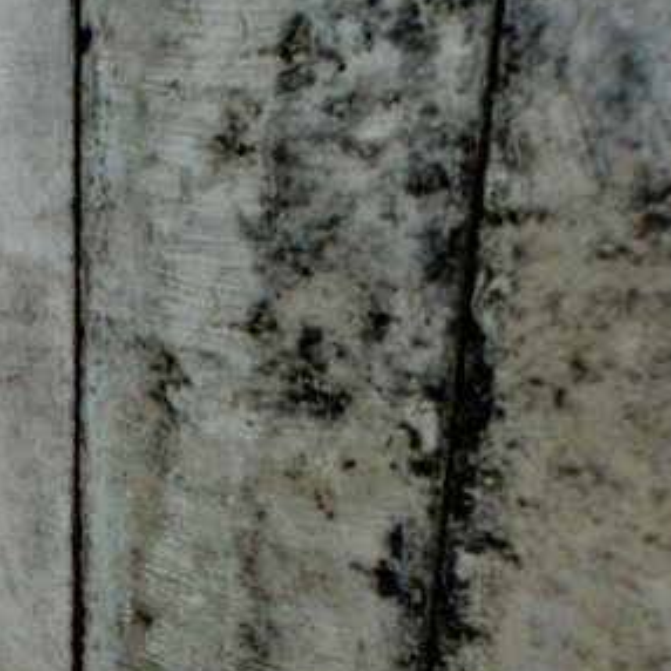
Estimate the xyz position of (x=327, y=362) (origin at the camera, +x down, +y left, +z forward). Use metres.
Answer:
(0.08, 0.03, 2.11)

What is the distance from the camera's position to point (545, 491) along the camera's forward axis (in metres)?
1.95

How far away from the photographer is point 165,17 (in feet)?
7.19

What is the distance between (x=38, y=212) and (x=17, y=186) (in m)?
0.13

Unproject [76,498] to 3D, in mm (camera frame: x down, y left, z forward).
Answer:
(569, 903, 2464)

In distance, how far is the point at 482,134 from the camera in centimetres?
194

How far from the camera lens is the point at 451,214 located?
6.48ft

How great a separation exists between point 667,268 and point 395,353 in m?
0.62

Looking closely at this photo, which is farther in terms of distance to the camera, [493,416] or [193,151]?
[193,151]

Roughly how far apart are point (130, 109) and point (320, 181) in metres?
0.66

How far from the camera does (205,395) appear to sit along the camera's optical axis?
2253 millimetres

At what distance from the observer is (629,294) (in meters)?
1.86

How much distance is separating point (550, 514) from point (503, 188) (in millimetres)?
797

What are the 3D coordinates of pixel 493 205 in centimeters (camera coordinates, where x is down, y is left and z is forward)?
(-30, -36, 194)

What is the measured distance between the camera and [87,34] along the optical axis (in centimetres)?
229

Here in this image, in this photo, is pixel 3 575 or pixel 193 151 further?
pixel 3 575

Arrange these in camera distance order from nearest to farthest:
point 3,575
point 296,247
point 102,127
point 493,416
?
point 493,416
point 296,247
point 102,127
point 3,575

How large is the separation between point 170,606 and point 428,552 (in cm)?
90

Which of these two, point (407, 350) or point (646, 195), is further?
point (407, 350)

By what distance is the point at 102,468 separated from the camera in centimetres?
241

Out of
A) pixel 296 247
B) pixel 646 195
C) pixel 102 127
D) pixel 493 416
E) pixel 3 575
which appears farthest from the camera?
pixel 3 575

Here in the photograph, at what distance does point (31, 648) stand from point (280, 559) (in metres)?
1.18

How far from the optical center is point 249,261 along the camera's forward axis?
7.11ft
